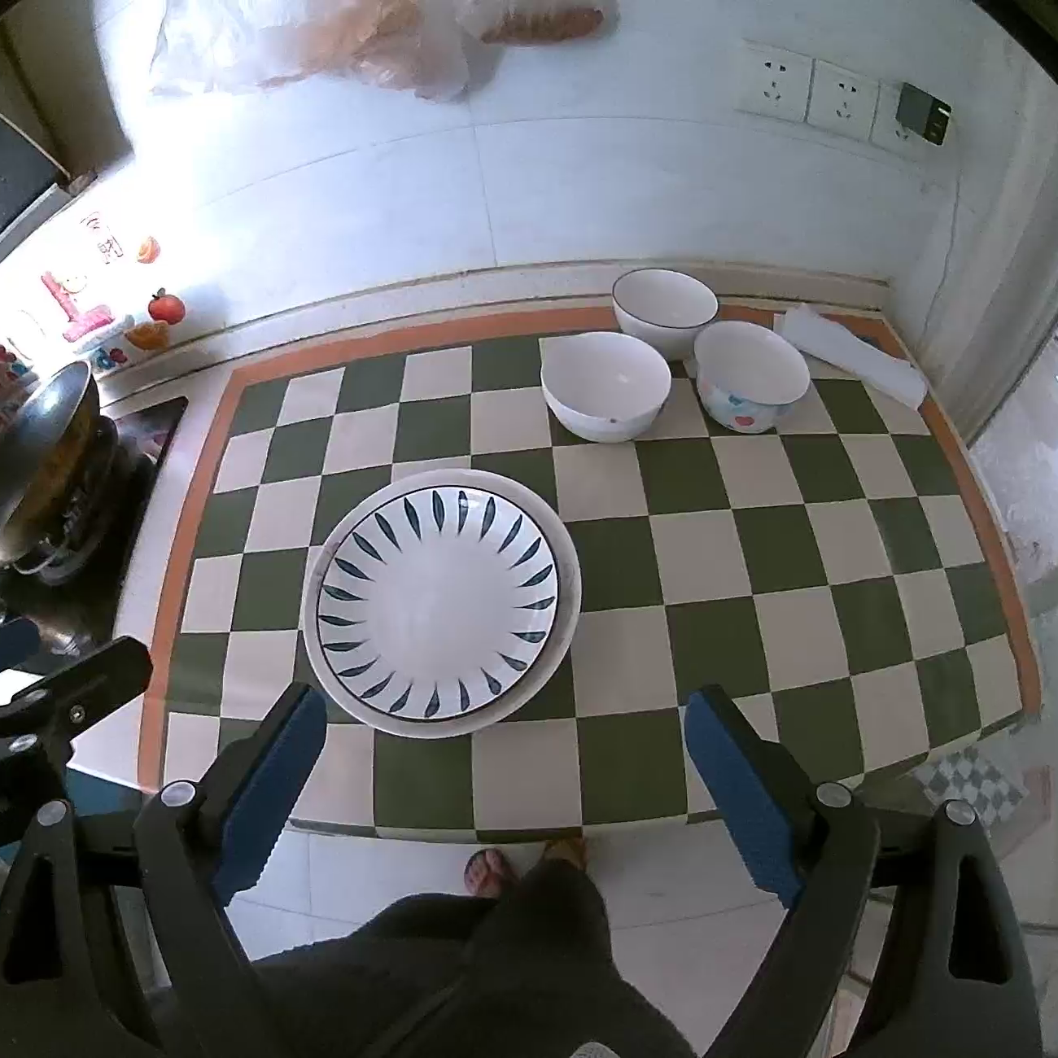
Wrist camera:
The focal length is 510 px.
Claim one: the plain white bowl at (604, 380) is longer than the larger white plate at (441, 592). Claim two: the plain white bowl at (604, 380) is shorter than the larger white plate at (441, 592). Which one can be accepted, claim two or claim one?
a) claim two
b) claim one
a) claim two
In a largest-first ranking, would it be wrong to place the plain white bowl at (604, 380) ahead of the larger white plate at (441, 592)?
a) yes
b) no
a) yes
